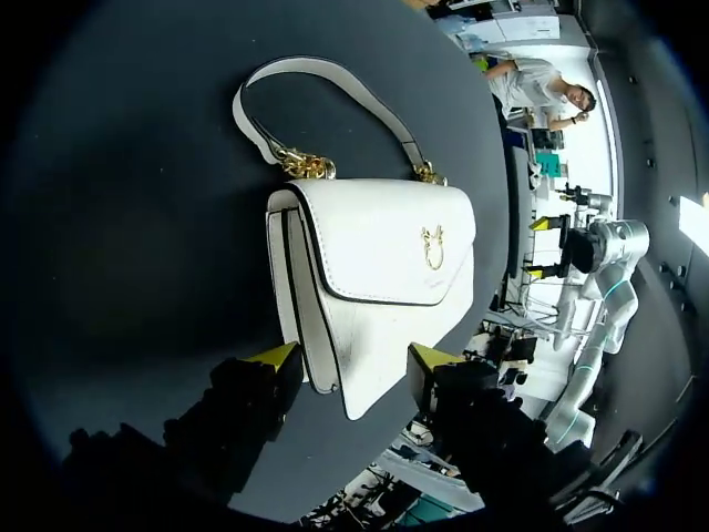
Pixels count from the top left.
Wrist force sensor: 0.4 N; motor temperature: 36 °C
Query: Is the white leather handbag at (377, 267) nearer than 69 millimetres to the camera or not? True or false?
Result: false
Query: Estimate the real-world distance between the short white carrying strap at (334, 74) and the white leather handbag at (377, 267). In millimetres, please.
Result: 154 millimetres
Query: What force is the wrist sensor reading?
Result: 0.4 N
Query: Please give distance of the surface at (449, 361) from the small gold clasp at (432, 247). In millimetres, please.
Result: 91 millimetres
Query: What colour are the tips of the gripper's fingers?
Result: Yellow and black
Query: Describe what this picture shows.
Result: A white handbag with gold fittings lies on a dark surface between two gripper fingers, with a white robot arm and a person in the background.
Query: Guess how far the short white carrying strap at (334, 74) is from the lens. In millimetres, please.
Result: 139 millimetres
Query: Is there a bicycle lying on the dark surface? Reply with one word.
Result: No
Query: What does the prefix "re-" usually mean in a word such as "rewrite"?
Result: It usually means "again", so "rewrite" means to write again.
